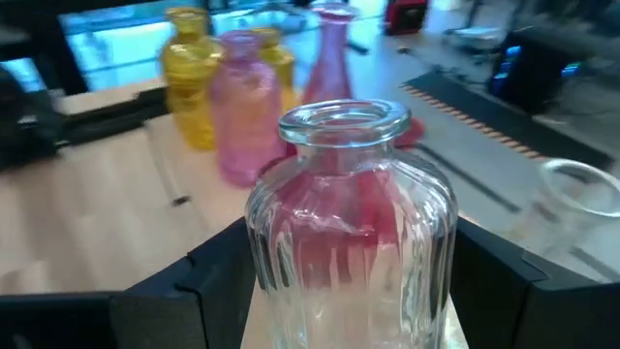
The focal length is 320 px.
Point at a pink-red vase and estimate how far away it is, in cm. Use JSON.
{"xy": [244, 88], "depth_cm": 24.4}
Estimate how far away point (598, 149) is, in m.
2.122
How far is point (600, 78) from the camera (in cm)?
249.8
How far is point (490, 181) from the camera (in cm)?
181.4
